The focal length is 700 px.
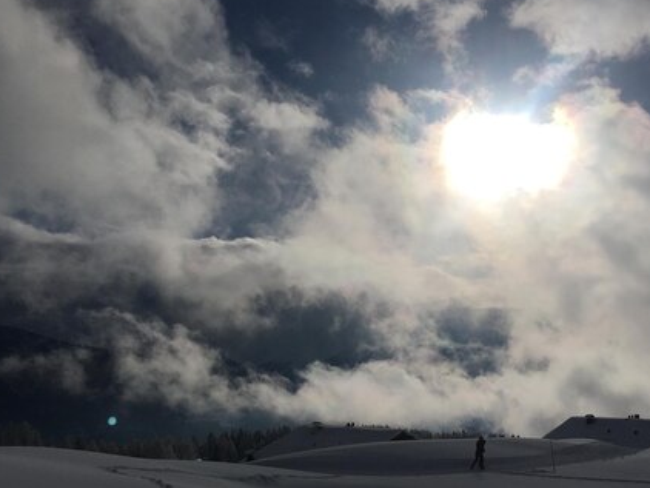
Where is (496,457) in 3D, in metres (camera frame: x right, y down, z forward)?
(14.62, 18.31, 58.86)

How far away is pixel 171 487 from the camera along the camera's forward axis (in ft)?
79.7

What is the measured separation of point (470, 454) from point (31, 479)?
45254mm

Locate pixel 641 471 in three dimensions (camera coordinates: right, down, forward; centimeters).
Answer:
(1542, 1114, 3370)

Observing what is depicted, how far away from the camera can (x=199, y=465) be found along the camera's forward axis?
39658 millimetres

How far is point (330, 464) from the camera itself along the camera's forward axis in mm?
58732

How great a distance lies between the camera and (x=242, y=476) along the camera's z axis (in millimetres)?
34505

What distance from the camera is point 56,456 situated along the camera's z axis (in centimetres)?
3541

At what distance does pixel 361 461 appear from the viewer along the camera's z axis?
59516 millimetres

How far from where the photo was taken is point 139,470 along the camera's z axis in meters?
32.1

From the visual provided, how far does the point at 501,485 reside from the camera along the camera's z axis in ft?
99.6

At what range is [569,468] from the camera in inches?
1489

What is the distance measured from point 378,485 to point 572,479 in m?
9.21

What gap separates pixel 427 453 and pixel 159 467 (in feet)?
103

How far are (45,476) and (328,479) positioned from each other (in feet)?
49.0

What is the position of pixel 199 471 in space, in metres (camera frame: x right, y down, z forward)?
(-6.50, 11.83, 35.54)
